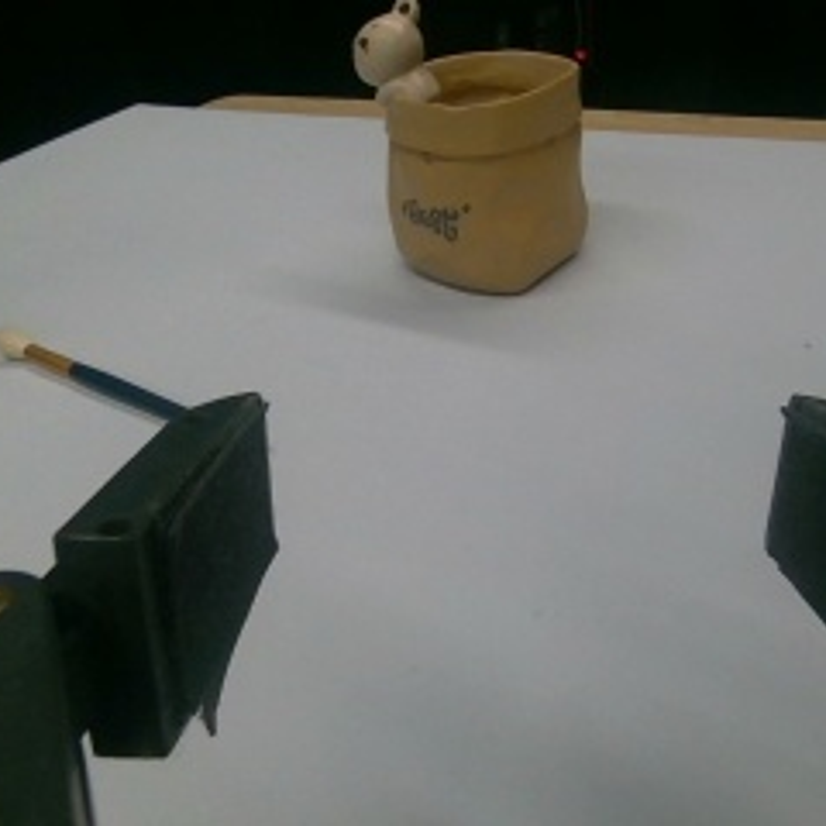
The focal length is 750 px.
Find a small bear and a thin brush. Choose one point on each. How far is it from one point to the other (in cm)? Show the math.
Small bear: pixel (390, 39), depth ~ 27.3 cm
Thin brush: pixel (15, 342), depth ~ 31.9 cm
Difference in the image plane ~ 19.6 cm
Depth difference = 31.9 - 27.3 = 4.6 cm
Straight-line distance = sqrt(difference in the image plane**2 + depth difference**2) = sqrt(19.6**2 + 4.6**2) = 20.1 cm
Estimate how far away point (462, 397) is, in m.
0.257
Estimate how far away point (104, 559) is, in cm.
6.7
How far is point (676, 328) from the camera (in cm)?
27.1
